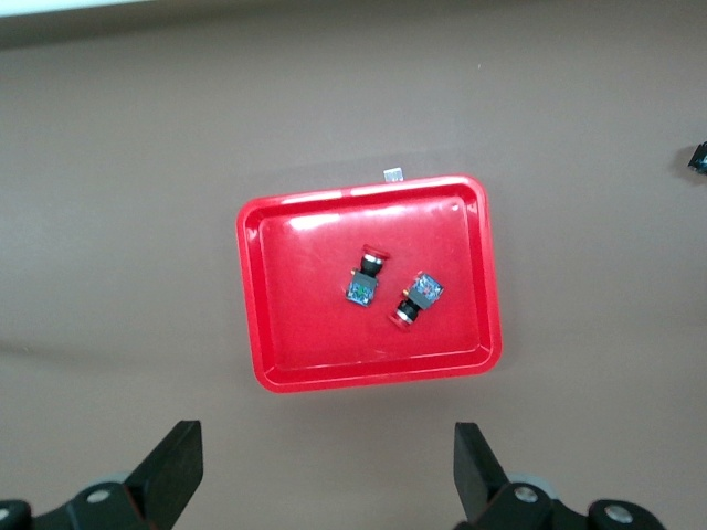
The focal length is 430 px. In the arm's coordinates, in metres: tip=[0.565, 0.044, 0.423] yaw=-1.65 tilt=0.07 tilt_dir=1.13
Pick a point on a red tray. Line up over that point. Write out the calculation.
Red tray: at (315, 341)
Where the gripper would land: (368, 297)
Error right in the picture ≈ -0.077 m
Error up in the picture ≈ -0.065 m
Picture right, in the arm's axes = (cos(yaw), sin(yaw)) = (cos(-1.65), sin(-1.65)) = (-0.079, -0.997)
Picture up, in the arm's axes = (-sin(yaw), cos(yaw)) = (0.997, -0.079)
Move = error right · picture right + error up · picture up = -0.077 · (-0.079, -0.997) + (-0.065) · (0.997, -0.079) = (-0.059, 0.082) m
Target = tip + move = (0.565, 0.044) + (-0.059, 0.082) = (0.506, 0.126) m
Distance to move = √((-0.059)² + 0.082²) = 0.101 m
Lined up already (within 0.02 m)? 0.101 ≥ 0.02, so no
